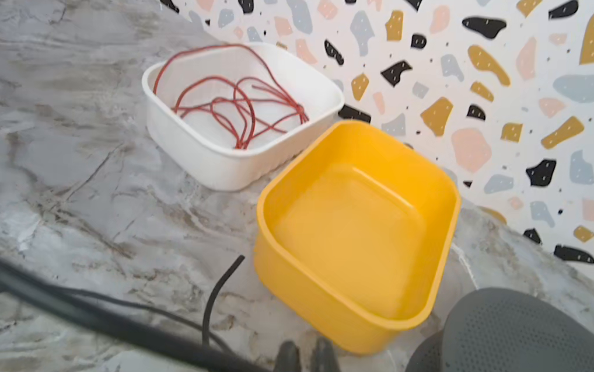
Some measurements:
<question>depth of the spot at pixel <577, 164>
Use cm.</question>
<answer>Roughly 49.5 cm from the viewpoint.</answer>
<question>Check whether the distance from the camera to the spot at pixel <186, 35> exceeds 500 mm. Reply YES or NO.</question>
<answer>YES</answer>
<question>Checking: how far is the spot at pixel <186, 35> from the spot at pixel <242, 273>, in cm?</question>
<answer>They're about 42.6 cm apart.</answer>
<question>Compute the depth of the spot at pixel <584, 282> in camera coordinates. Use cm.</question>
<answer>Estimated at 51.9 cm.</answer>
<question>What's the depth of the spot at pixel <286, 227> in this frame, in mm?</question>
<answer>Approximately 410 mm.</answer>
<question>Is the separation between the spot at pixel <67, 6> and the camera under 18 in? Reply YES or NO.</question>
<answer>NO</answer>
